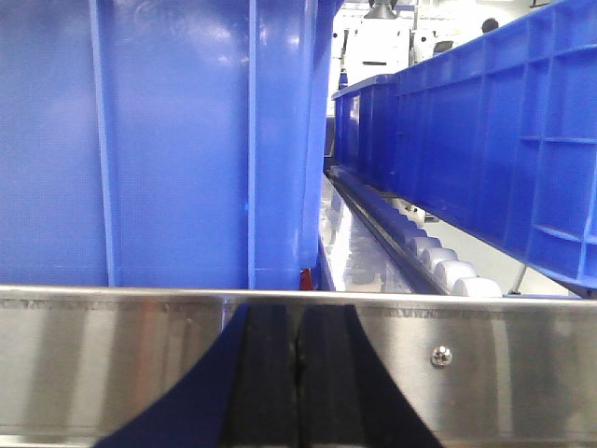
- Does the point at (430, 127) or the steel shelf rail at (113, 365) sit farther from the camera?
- the point at (430, 127)
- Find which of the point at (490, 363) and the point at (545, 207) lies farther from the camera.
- the point at (545, 207)
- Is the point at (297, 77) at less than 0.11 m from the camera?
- no
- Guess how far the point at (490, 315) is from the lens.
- 0.215 m
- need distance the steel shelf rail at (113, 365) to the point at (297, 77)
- 0.156 m
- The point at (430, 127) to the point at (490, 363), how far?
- 0.317 m
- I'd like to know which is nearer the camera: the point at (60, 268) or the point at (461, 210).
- the point at (60, 268)
